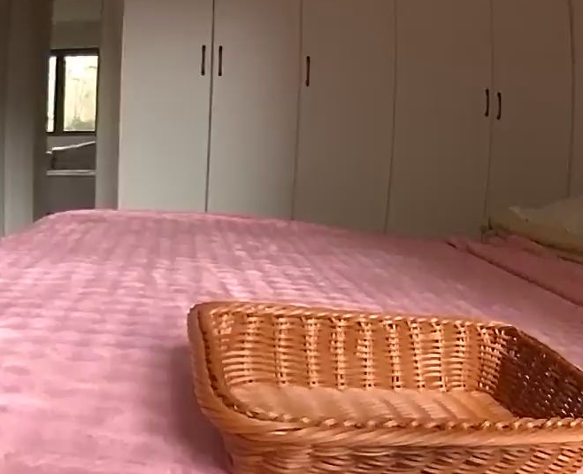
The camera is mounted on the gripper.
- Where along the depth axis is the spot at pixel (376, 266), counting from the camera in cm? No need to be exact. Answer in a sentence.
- The spot at pixel (376, 266) is at a depth of 101 cm.
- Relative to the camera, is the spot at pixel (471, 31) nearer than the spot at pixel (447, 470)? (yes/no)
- no
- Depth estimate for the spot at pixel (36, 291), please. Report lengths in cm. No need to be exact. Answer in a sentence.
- The spot at pixel (36, 291) is at a depth of 59 cm.
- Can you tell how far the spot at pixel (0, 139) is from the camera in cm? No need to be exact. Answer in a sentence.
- The depth of the spot at pixel (0, 139) is 353 cm.
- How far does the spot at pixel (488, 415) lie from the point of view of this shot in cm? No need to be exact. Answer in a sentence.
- The spot at pixel (488, 415) has a depth from the camera of 39 cm.
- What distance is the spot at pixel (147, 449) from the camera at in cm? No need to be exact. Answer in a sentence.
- The spot at pixel (147, 449) appears at a camera distance of 29 cm.
